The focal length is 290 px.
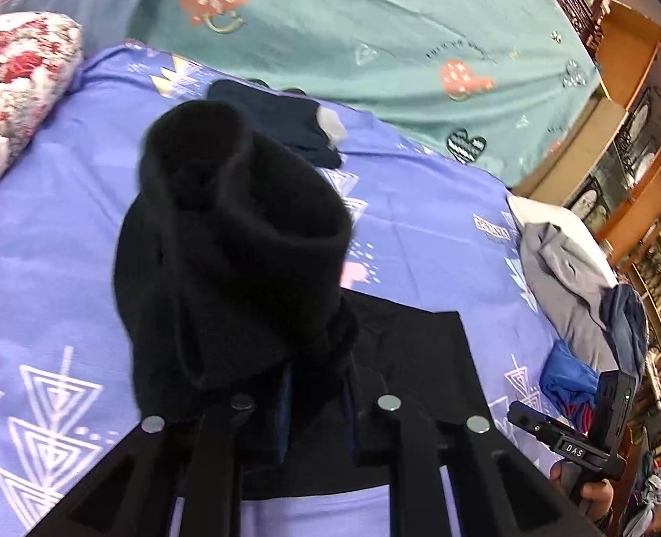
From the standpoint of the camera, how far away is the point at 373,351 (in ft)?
0.99

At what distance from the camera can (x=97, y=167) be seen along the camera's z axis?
10.78 inches

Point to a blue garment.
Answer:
(566,379)

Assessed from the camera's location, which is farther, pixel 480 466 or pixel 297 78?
pixel 297 78

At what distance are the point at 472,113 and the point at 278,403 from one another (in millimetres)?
838

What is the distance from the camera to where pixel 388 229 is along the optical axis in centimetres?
45.5

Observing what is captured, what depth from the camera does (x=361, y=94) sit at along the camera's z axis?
56.2 centimetres

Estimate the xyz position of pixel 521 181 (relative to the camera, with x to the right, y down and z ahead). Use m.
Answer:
(0.750, -0.339, 0.935)

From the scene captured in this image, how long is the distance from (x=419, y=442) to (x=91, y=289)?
29.4 centimetres

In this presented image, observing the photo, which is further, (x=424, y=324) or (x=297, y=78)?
(x=297, y=78)

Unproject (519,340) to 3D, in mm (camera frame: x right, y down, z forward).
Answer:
(363, 134, 462)

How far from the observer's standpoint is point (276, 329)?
0.11 m

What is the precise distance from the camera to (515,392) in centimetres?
37.0

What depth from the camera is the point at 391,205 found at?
1.611 feet

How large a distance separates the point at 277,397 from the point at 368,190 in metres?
0.44

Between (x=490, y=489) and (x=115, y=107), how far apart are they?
0.56 meters

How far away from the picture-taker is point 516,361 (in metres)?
0.42

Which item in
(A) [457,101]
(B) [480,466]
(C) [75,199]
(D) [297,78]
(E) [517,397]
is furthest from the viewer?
(A) [457,101]
